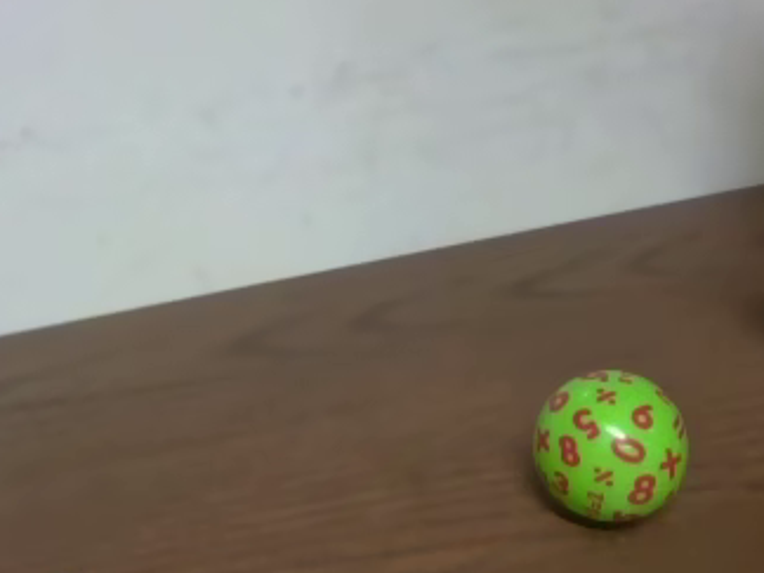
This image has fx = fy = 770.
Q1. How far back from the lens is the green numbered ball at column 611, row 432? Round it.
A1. Roughly 31 centimetres.

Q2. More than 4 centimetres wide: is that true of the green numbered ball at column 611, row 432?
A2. Yes

